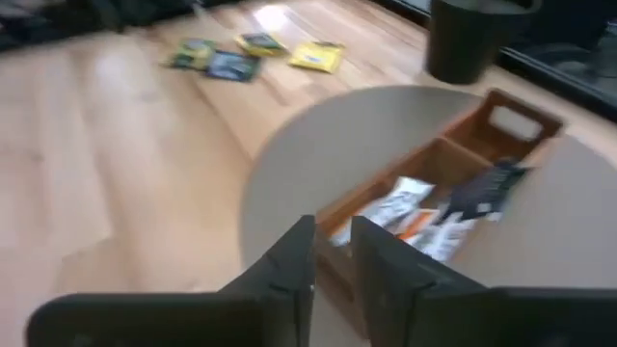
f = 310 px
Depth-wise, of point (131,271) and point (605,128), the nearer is point (131,271).
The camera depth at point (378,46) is 0.486 m.
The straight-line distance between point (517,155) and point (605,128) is 0.161 m.
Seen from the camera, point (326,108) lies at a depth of 0.381 m.
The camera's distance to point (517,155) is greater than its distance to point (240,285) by 0.243 m.
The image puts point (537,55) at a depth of 0.450 m.
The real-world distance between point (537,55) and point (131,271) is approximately 0.573 m.
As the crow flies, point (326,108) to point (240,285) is 0.339 m.
